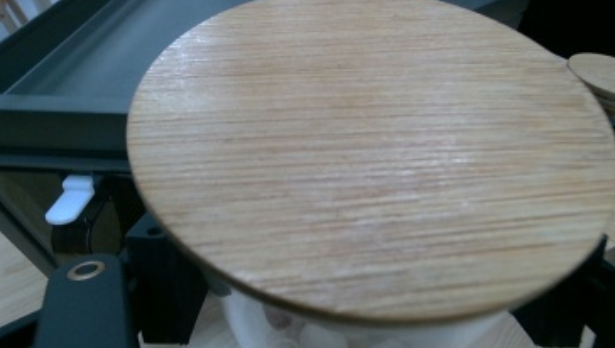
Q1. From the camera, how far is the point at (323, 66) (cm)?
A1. 6.8cm

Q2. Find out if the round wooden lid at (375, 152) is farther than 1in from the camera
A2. yes

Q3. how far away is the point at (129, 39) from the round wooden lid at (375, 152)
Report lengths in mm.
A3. 212mm

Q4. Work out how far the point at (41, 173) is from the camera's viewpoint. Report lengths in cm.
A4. 15.5cm

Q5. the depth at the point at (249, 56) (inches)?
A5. 2.7in

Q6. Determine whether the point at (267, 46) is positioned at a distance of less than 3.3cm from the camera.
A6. no

